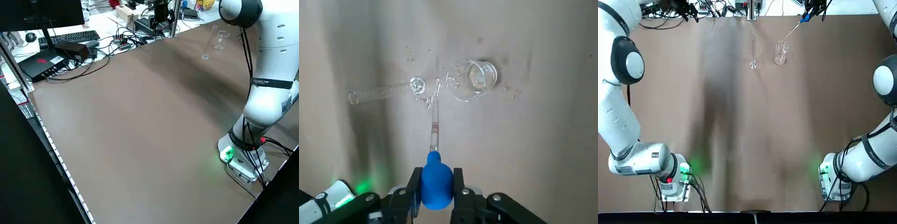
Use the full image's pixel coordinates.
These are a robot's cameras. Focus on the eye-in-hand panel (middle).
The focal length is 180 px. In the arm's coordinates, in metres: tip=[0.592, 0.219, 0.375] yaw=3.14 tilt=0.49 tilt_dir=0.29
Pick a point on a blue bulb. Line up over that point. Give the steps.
Blue bulb: at (437, 185)
Going straight down, the gripper lands at: (510, 101)
Offset right in the image ≈ 0.011 m, ignoring height (the point only appears left of the landing spot because of the viewpoint)
Offset up in the image ≈ 0.009 m, ignoring height (the point only appears below the landing spot because of the viewpoint)
Image right, in the arm's axes = (cos(yaw), sin(yaw)) = (cos(3.14), sin(3.14)) = (-1.000, 0.002)
Image up, in the arm's axes = (-sin(yaw), cos(yaw)) = (-0.002, -1.000)
Move = offset right * image right + offset up * image up = 0.011 * (-1.000, 0.002) + 0.009 * (-0.002, -1.000) = (-0.011, -0.009) m
Goal = tip + move = (0.592, 0.219) + (-0.011, -0.009) = (0.581, 0.210) m
Length of the move = sqrt((-0.011)^2 + (-0.009)^2) = 0.014 m
Already lined up (within 0.02 m)? 0.014 < 0.02, so yes
